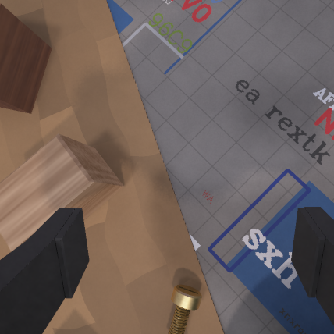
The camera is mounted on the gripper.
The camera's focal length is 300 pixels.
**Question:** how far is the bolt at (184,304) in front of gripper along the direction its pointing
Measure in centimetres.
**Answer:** 2.6

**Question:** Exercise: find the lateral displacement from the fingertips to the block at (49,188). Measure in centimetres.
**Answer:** left 6.4

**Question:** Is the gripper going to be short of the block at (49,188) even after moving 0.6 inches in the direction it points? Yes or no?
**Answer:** yes

